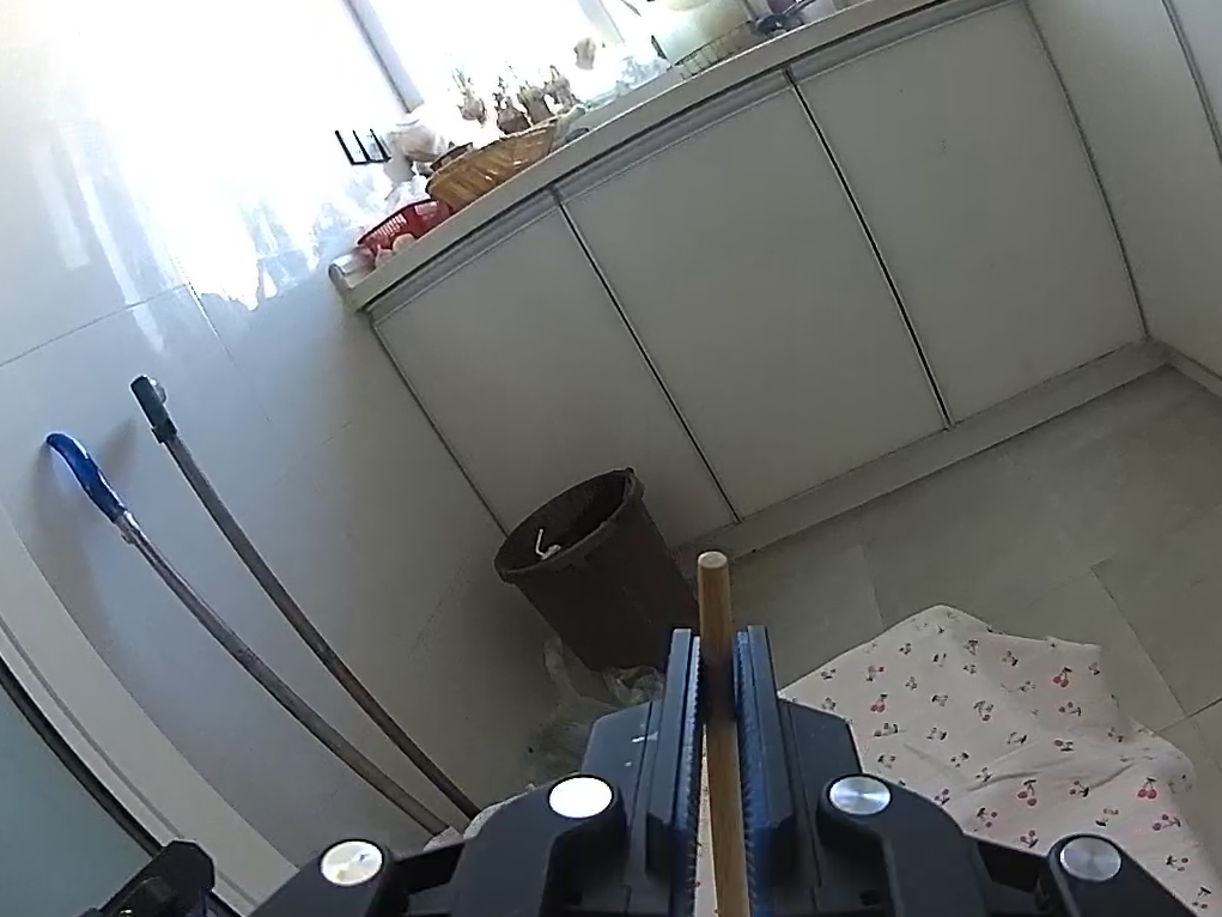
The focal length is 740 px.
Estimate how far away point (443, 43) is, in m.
1.530
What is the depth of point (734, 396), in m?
1.202
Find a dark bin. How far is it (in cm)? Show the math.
Position in the image: (612, 590)
Edges: (539, 613), (668, 553)
Apparent span = √((668 − 539)² + (613 − 553)²) = 142 px
Physical span ≈ 21.5 cm
Distance from the camera = focal length × physical span / apparent span = 740 × 21.5 / 142 = 112.0 cm
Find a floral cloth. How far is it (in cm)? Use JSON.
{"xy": [1010, 730], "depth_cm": 43.4}
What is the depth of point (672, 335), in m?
1.161
